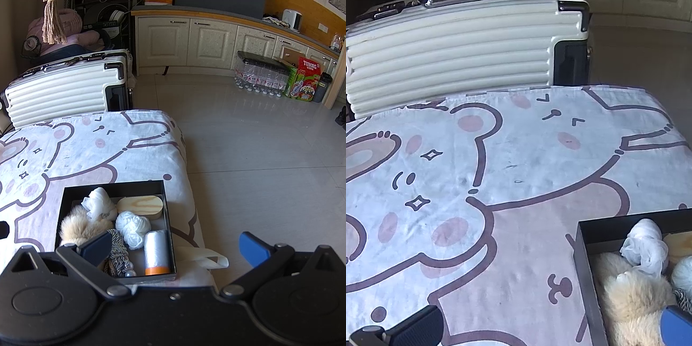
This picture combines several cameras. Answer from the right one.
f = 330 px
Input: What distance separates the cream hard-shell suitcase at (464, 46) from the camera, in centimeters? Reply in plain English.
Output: It's roughly 57 cm from the lens.
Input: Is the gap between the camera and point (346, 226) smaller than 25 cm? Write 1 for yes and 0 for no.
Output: 0
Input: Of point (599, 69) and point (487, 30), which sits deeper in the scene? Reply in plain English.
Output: Farther: point (599, 69)
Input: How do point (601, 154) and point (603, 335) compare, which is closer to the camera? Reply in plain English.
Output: Point (603, 335) sits closer.
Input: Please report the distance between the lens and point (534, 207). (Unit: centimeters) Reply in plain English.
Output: Depth: 44 cm.
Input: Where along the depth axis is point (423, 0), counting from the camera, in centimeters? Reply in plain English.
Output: Approximately 56 cm.
